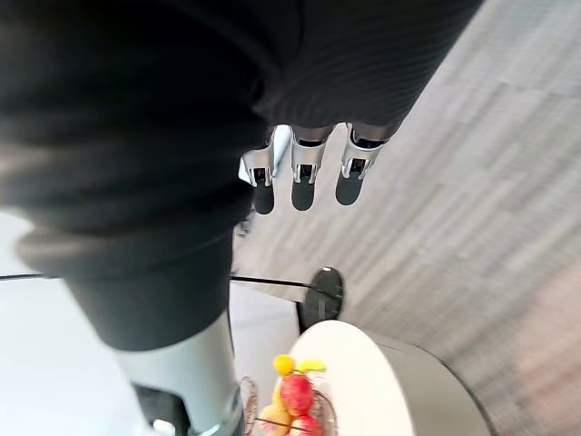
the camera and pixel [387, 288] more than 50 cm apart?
Yes.
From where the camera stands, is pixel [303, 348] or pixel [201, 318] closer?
Pixel [201, 318].
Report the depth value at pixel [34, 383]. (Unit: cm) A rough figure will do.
77 cm.
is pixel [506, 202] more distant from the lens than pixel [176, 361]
Yes.
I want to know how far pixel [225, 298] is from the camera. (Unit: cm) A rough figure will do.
8 cm.
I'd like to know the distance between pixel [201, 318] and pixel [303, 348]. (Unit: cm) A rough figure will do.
84 cm.
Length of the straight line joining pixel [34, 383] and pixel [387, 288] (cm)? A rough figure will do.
112 cm.
